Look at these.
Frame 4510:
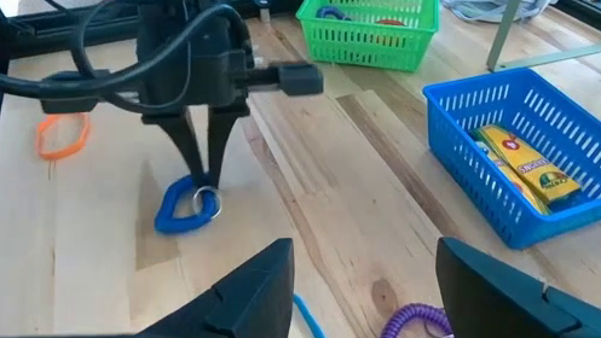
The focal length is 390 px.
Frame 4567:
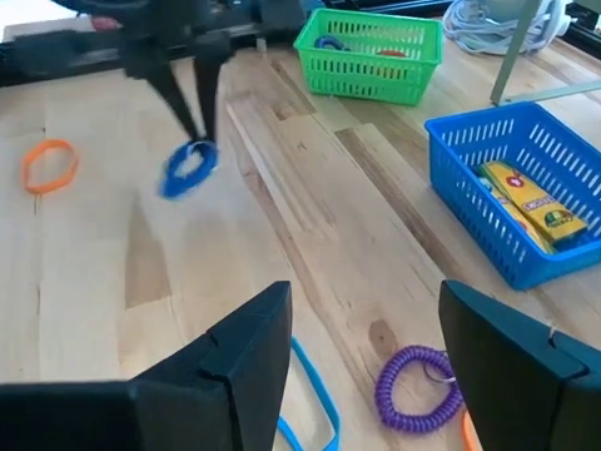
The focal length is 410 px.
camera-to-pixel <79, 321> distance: 275 millimetres
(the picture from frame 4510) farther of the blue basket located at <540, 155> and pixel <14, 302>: the blue basket located at <540, 155>
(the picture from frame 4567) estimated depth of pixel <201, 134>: 313 millimetres
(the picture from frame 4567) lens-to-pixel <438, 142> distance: 306 millimetres
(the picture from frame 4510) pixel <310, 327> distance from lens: 241 millimetres
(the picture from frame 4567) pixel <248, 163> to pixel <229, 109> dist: 96 millimetres
